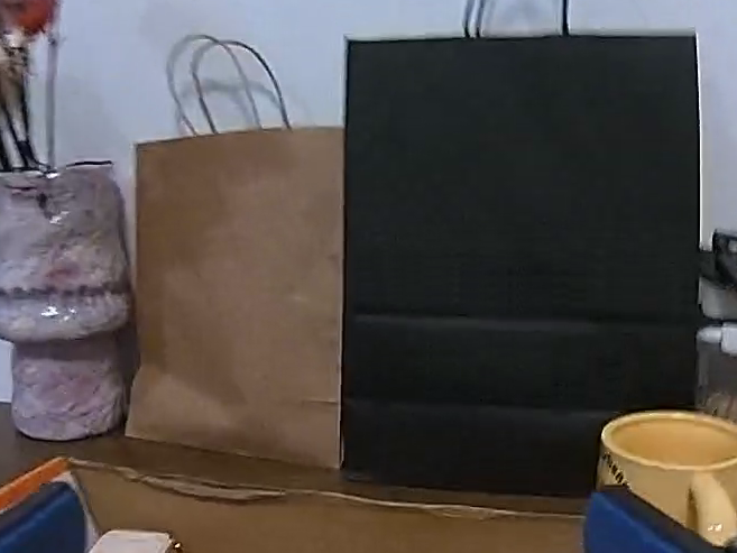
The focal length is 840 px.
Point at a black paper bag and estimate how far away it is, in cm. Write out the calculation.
Position in the image: (522, 263)
Endpoints: (518, 492), (524, 33)
Apparent span = sqrt((524 - 518)**2 + (492 - 33)**2) = 459 px
Physical span ~ 32.2 cm
Depth = focal length * physical span / apparent span = 840 * 32.2 / 459 = 58.9 cm
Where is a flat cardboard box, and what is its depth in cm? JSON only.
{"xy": [404, 549], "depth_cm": 41.6}
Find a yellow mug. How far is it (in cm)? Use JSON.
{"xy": [679, 476], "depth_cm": 42.0}
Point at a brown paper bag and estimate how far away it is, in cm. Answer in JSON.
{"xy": [238, 296], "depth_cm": 67.3}
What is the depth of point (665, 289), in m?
0.531
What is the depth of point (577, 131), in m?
0.536
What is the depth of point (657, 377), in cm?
54.1
